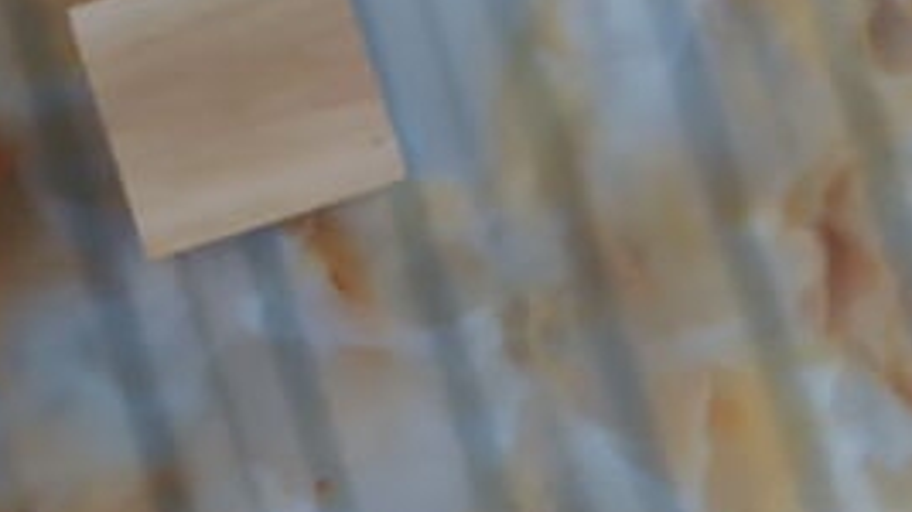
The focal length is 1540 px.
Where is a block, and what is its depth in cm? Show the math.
Position in the image: (220, 52)
Opposite edges: (110, 135), (363, 54)
Apparent size = √((363 - 110)² + (135 - 54)²) = 266 px
True size ≈ 5.8 cm
Distance = focal length × true size / apparent size = 1540 × 5.8 / 266 = 33.6 cm
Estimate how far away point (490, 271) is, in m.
0.399
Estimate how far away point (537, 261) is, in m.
0.399
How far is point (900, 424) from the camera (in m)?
0.402
